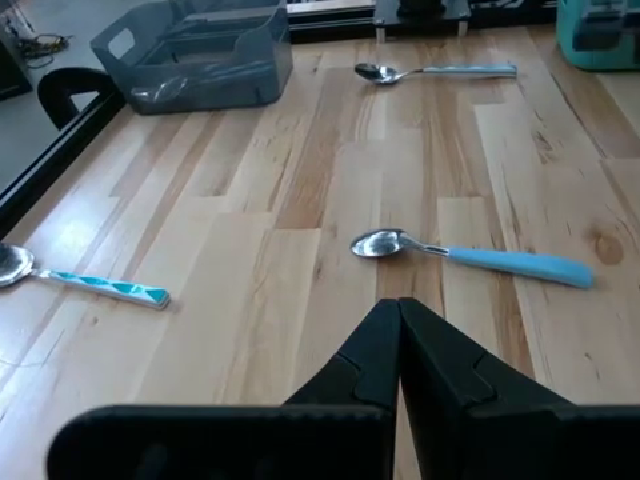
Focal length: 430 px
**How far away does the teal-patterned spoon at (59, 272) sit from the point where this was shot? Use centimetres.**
35

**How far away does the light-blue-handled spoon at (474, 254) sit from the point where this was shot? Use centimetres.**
27

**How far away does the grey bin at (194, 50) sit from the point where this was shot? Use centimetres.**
61

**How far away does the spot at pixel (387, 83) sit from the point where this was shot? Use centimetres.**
48

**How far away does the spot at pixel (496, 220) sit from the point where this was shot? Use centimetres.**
30

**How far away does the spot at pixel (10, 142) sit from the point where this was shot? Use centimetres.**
258

